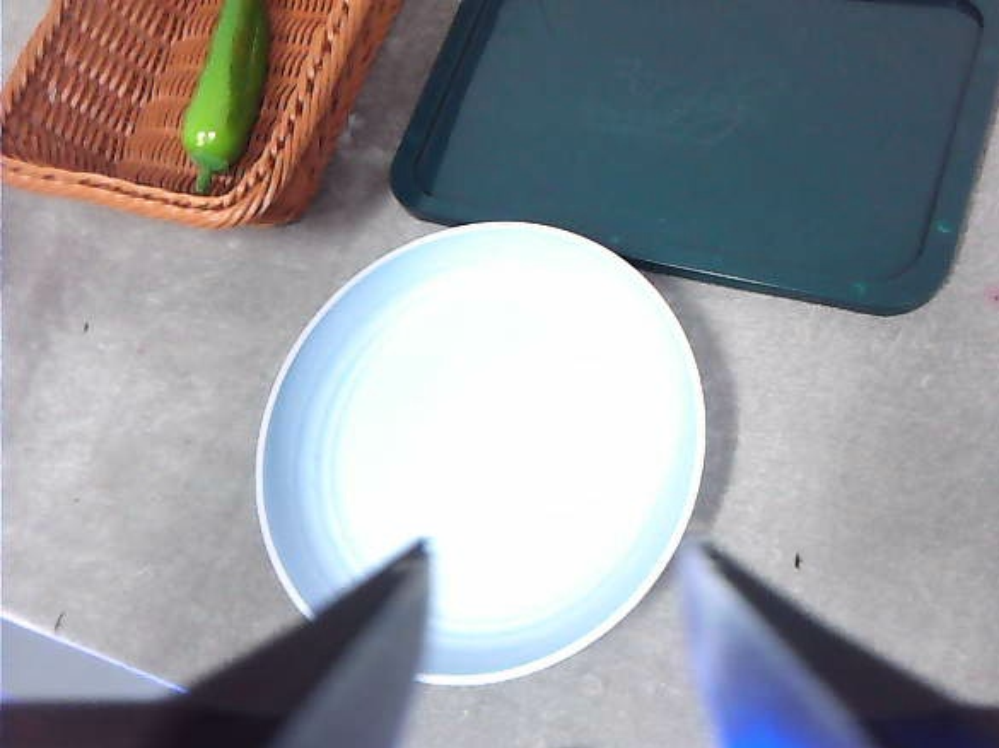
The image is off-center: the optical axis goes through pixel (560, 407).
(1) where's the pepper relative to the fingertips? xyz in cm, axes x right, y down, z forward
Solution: (-17.1, -18.2, 26.2)
